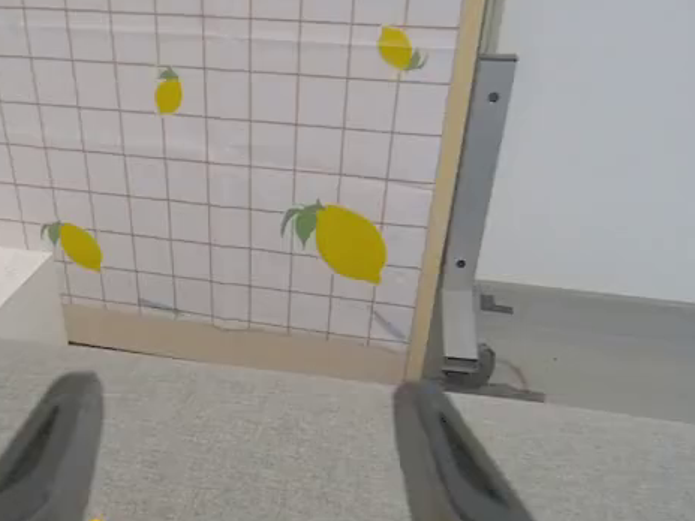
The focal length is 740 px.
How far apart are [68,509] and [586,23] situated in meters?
0.86

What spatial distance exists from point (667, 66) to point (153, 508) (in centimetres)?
77.8

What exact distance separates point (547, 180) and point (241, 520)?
2.439 feet

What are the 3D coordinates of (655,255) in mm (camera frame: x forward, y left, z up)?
(977, -368, 3)

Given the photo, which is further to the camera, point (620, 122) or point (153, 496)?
point (620, 122)

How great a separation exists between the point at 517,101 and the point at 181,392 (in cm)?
65.7

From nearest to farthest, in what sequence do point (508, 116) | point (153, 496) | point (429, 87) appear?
point (153, 496) → point (429, 87) → point (508, 116)

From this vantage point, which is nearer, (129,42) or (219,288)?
(129,42)

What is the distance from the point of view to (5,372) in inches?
13.74

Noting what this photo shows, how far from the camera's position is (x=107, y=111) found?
798 millimetres

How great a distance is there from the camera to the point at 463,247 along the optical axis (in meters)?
0.91

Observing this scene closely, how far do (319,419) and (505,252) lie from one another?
690mm

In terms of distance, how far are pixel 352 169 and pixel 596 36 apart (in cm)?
29.6

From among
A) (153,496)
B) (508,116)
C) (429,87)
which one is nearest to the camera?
(153,496)

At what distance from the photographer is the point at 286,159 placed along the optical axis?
2.622 ft

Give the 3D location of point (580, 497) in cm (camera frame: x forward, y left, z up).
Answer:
(31.3, -9.4, -9.7)

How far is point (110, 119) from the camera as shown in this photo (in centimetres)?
80.3

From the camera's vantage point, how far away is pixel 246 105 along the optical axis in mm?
778

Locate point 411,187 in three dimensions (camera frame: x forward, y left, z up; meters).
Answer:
(0.798, -0.063, 0.073)

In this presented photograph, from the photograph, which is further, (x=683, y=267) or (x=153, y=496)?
(x=683, y=267)

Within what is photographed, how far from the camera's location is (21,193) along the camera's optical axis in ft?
2.82

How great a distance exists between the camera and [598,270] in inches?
39.20

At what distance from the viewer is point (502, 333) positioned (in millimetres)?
1081
